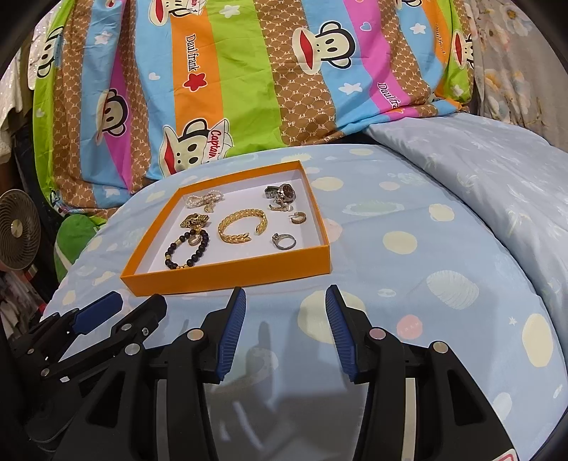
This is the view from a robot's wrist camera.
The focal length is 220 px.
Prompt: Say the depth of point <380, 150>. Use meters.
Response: 0.405 meters

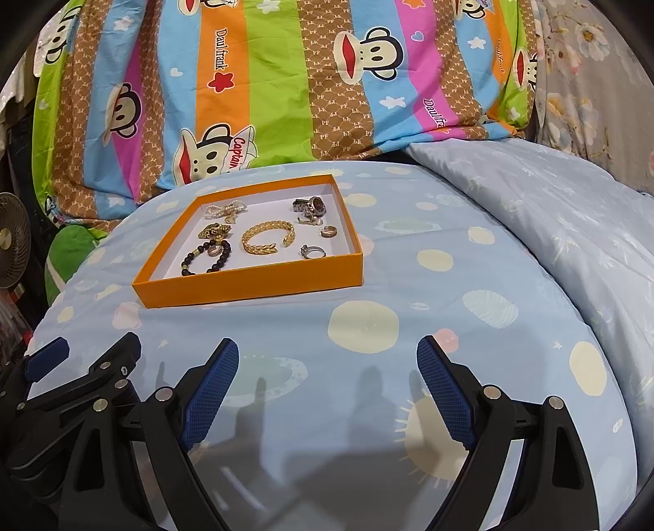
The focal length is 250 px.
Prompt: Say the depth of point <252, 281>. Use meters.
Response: 0.189 meters

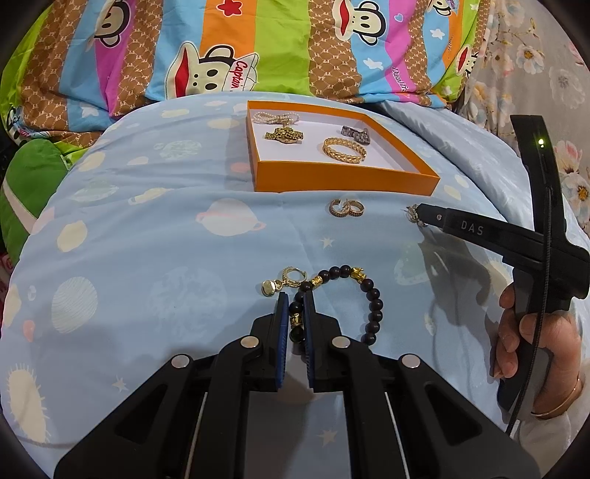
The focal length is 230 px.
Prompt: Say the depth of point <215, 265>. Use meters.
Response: 0.138 meters

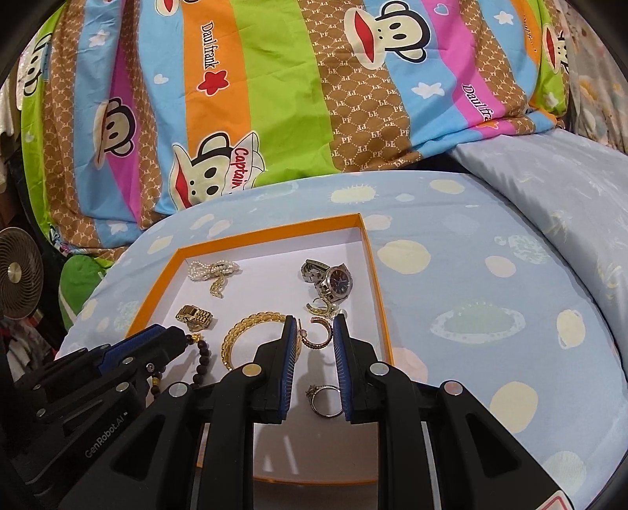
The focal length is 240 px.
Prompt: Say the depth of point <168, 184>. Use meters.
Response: 0.427 meters

